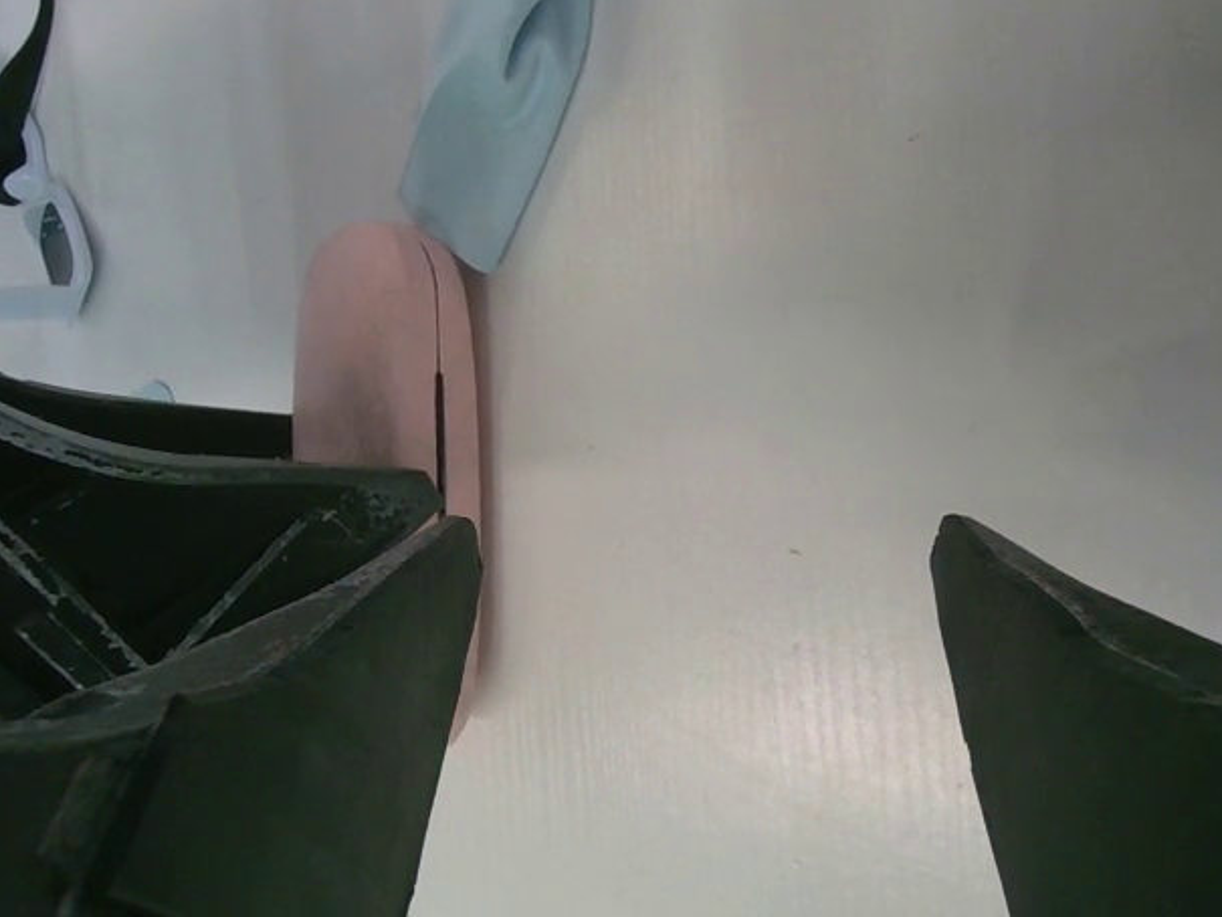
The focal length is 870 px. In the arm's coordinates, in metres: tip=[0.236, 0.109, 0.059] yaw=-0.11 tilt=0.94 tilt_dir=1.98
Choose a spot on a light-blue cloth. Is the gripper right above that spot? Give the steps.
Light-blue cloth: at (516, 33)
Where the gripper would land: (843, 485)
Gap right in the image ≈ -0.082 m
Gap up in the image ≈ 0.108 m
Image right, in the arm's axes = (cos(yaw), sin(yaw)) = (cos(-0.11), sin(-0.11)) = (0.994, -0.110)
Image up, in the arm's axes = (-sin(yaw), cos(yaw)) = (0.110, 0.994)
Move = gap right × image right + gap up × image up = -0.082 × (0.994, -0.110) + 0.108 × (0.110, 0.994) = (-0.070, 0.116) m
Target = tip + move = (0.236, 0.109) + (-0.070, 0.116) = (0.166, 0.225) m
Length of the move = √((-0.070)² + 0.116²) = 0.135 m
Lined up (within 0.02 m)? 0.135 ≥ 0.02, so no
